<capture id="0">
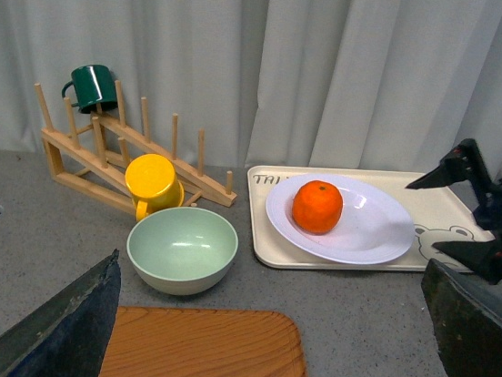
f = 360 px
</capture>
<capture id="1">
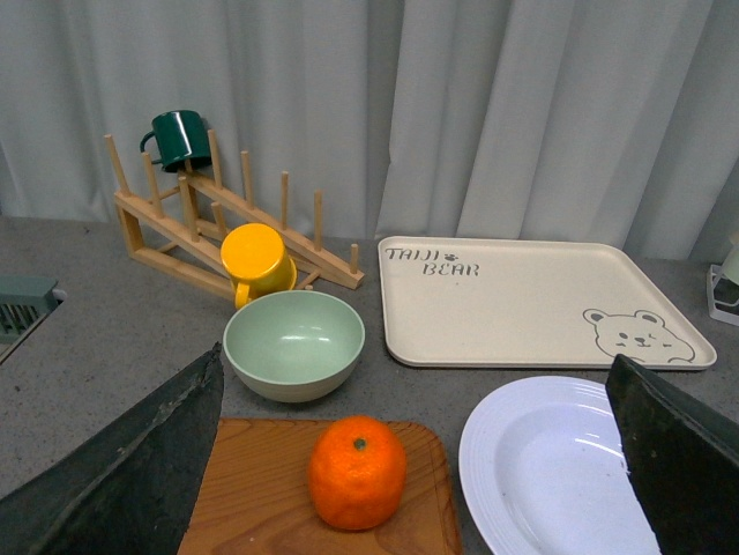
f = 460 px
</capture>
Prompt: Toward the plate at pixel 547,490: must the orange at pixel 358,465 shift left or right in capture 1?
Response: right

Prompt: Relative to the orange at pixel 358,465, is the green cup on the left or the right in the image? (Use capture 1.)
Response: left

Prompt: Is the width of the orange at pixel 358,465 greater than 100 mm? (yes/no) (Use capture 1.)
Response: no

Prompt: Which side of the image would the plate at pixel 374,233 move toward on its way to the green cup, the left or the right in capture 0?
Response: left

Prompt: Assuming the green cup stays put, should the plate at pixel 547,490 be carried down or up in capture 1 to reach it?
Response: up

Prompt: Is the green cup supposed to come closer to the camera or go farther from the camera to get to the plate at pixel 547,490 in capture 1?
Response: closer

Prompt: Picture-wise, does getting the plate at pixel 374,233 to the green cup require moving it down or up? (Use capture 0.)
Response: up

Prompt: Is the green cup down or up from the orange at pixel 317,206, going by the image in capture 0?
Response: up

